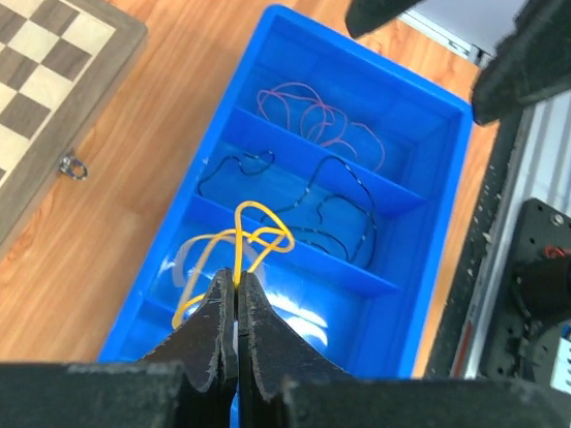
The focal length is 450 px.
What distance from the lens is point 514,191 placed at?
508 millimetres

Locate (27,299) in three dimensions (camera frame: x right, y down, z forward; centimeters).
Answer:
(-19.8, 6.5, 32.1)

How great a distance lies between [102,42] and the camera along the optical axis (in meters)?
0.375

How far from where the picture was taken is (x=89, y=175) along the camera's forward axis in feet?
1.191

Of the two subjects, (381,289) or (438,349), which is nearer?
(381,289)

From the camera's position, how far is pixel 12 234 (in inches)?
12.47

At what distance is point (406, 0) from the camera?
8.49 inches

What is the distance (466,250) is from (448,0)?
313 millimetres

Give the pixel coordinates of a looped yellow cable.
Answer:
[257, 238]

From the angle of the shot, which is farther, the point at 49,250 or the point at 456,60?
the point at 456,60

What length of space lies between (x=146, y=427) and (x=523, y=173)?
561 millimetres

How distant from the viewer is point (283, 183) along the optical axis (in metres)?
0.412

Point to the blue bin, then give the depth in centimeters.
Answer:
(407, 72), 39.2 centimeters

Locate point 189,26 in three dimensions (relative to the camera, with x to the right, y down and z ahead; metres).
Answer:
(-0.095, -0.183, 0.435)

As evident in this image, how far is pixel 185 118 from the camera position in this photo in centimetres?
40.6

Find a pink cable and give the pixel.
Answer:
(311,107)

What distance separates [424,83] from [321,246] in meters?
0.164

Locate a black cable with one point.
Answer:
(360,184)

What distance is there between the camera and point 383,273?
0.398 m

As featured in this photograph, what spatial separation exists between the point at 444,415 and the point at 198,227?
0.348 metres

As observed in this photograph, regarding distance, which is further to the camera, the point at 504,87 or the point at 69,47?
the point at 69,47
